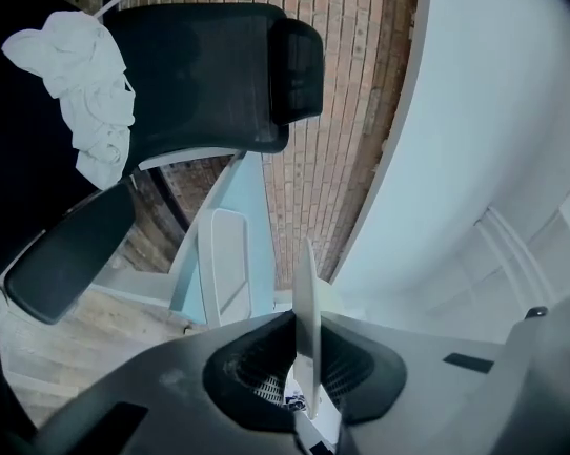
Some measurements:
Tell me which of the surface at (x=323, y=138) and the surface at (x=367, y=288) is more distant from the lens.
surface at (x=367, y=288)

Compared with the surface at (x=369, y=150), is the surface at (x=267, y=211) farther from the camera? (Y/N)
Y

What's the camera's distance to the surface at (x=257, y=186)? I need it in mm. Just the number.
757

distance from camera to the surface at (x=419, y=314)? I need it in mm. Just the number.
1855

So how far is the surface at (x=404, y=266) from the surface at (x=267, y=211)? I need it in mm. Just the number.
1699

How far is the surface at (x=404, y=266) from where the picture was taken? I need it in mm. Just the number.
1564

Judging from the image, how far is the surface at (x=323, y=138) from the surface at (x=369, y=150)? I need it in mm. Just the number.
285

